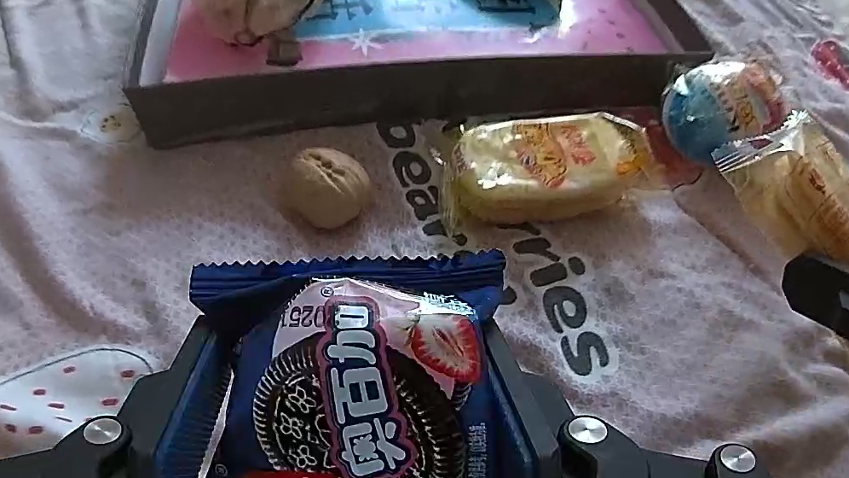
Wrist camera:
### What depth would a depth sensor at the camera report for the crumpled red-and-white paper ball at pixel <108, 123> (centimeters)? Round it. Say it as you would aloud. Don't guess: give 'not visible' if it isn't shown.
not visible

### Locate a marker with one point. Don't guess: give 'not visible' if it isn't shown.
not visible

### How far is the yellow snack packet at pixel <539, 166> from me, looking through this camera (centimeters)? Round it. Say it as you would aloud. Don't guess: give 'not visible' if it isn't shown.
Twenty centimetres.

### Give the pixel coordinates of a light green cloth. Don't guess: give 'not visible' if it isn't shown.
not visible

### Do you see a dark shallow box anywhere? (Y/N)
Y.

